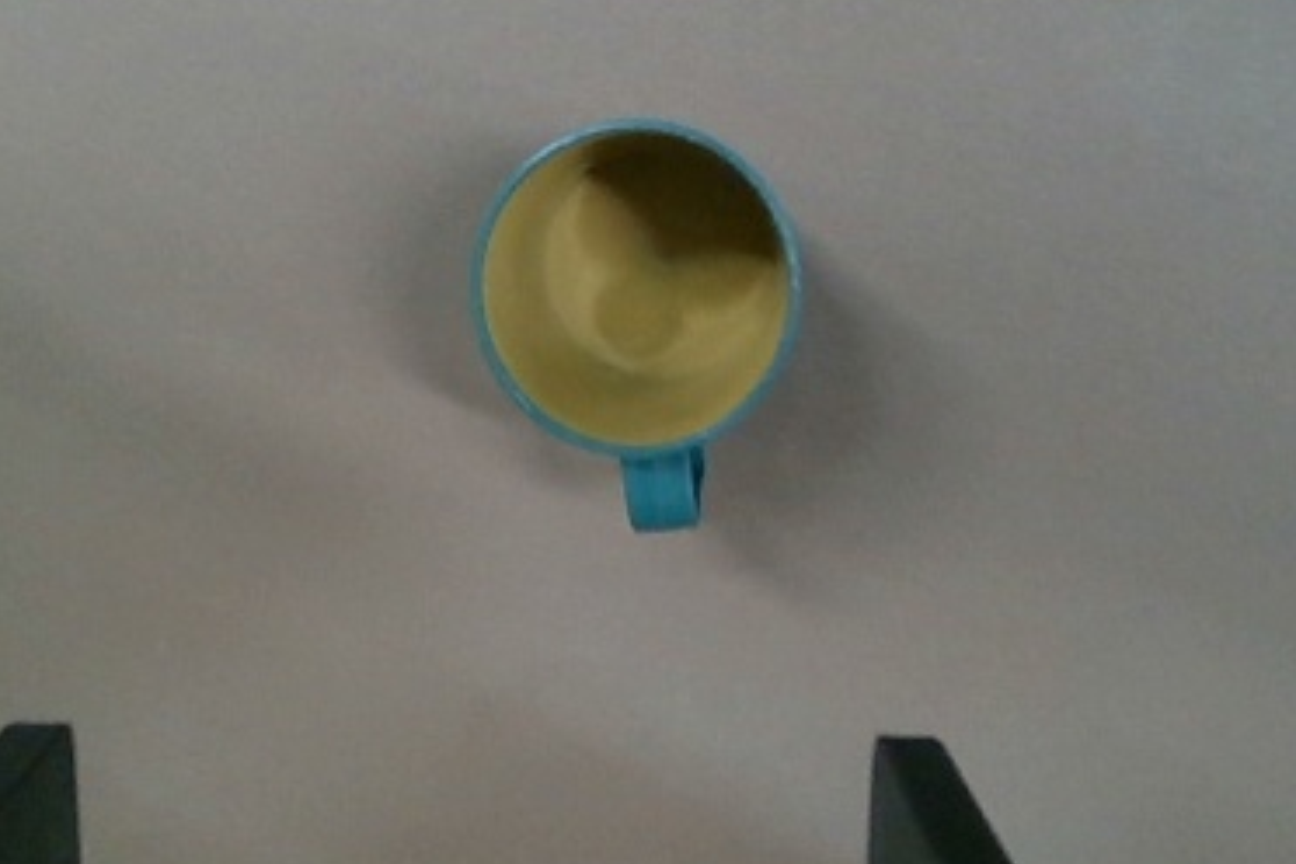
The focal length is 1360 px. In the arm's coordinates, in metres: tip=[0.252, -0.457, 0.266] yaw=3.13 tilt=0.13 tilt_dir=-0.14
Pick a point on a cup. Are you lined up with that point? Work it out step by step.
Cup: at (639, 249)
Going straight down, the gripper lands at: (618, 486)
Gap right in the image: about -0.001 m
Gap up in the image: about 0.058 m
Image right, in the arm's axes = (cos(yaw), sin(yaw)) = (cos(3.13), sin(3.13)) = (-1.000, 0.012)
Image up, in the arm's axes = (-sin(yaw), cos(yaw)) = (-0.012, -1.000)
Move = gap right * image right + gap up * image up = -0.001 * (-1.000, 0.012) + 0.058 * (-0.012, -1.000) = (0.000, -0.058) m
New position = tip + move = (0.252, -0.457) + (0.000, -0.058) = (0.252, -0.515) m
Distance to move = sqrt(0.000^2 + (-0.058)^2) = 0.058 m
Lined up (within 0.02 m)? 0.058 >= 0.02, so no
